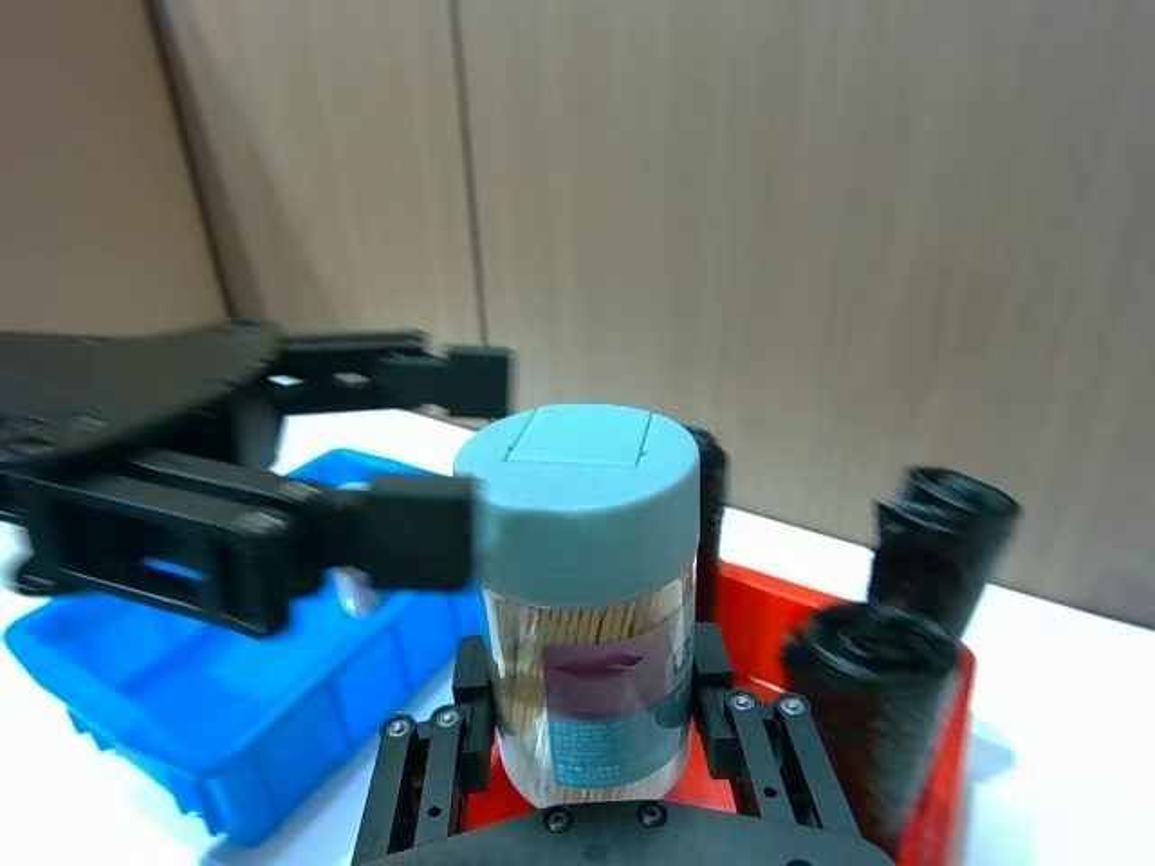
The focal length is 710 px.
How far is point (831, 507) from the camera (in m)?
0.55
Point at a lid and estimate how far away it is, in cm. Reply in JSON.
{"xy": [587, 509], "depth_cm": 11.2}
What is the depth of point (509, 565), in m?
0.12
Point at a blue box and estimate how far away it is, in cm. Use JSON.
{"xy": [278, 722], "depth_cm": 32.2}
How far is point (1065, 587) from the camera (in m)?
0.47
